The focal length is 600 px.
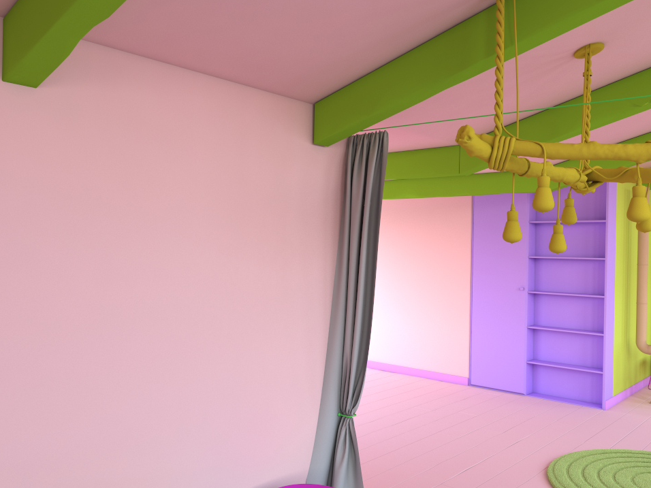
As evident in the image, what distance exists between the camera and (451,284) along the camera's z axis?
8876 millimetres

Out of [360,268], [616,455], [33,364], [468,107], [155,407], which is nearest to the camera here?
[33,364]

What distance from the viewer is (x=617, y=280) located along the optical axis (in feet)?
25.5

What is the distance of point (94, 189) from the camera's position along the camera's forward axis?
297cm

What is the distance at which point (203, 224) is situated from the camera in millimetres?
3479

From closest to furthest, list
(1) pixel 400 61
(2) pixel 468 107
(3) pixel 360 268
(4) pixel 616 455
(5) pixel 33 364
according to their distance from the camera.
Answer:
(5) pixel 33 364 < (1) pixel 400 61 < (3) pixel 360 268 < (2) pixel 468 107 < (4) pixel 616 455

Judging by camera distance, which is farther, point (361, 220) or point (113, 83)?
point (361, 220)

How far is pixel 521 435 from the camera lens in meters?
6.34

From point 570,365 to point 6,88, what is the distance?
24.1ft

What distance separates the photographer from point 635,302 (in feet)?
27.7

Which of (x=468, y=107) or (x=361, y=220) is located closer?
(x=361, y=220)

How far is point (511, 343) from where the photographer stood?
822cm

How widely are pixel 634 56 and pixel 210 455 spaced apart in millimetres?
3959

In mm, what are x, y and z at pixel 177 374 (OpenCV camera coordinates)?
(-824, 727, 3349)

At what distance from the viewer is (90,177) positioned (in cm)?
296

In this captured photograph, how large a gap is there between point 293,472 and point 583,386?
521cm

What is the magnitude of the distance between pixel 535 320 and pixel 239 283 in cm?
577

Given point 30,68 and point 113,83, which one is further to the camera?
point 113,83

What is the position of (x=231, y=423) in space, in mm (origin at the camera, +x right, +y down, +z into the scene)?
(-568, 1090, 3649)

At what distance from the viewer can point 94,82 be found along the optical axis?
297 centimetres

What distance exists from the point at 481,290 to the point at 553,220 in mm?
1356

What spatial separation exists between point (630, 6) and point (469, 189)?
14.0ft

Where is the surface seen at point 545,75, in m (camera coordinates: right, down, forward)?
(1.60, -1.22, 4.40)
